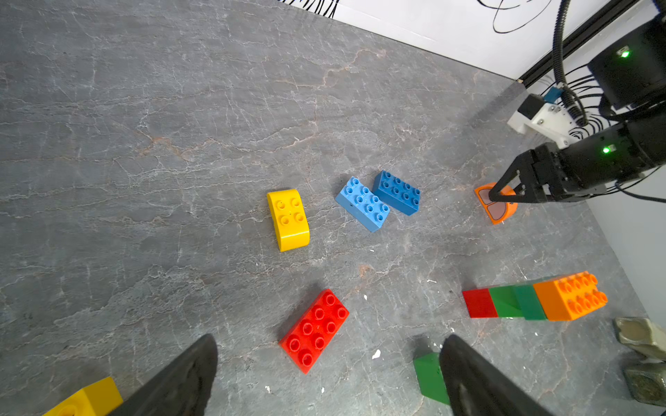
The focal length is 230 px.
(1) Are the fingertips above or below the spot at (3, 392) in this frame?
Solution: above
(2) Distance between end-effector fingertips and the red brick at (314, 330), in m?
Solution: 0.13 m
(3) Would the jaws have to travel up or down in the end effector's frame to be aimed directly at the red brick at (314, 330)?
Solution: down
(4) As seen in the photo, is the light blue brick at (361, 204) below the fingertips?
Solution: no
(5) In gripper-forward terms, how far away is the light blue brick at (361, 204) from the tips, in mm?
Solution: 194 mm
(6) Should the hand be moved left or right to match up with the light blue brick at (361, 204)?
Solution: right
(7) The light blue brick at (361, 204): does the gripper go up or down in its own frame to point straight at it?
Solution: down
